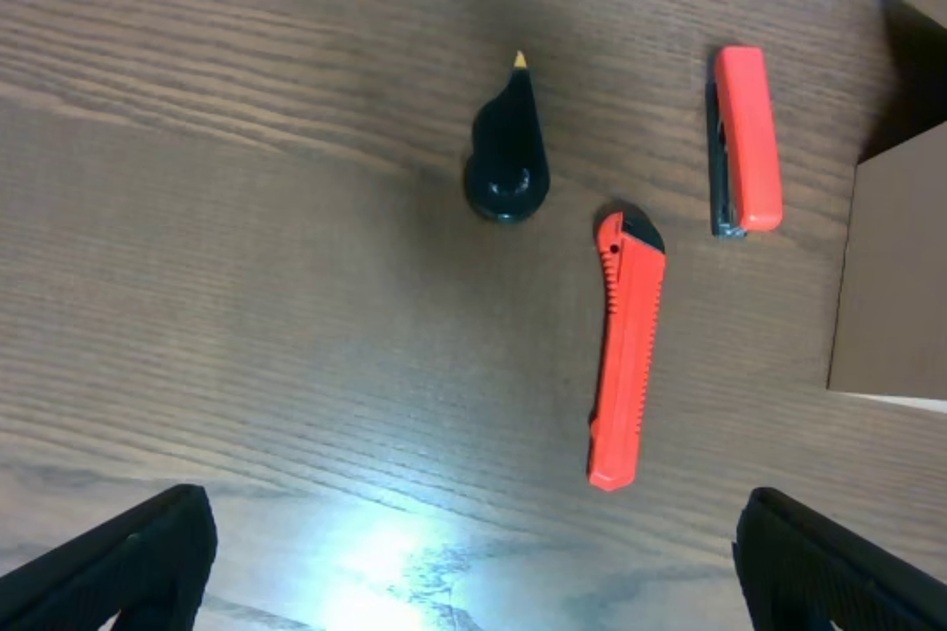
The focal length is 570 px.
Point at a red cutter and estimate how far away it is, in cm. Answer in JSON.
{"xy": [628, 239], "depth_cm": 30.7}
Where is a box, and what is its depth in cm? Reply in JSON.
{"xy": [940, 193], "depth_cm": 26.3}
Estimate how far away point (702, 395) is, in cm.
31.7
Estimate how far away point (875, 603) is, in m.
0.064
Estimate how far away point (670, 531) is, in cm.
31.1
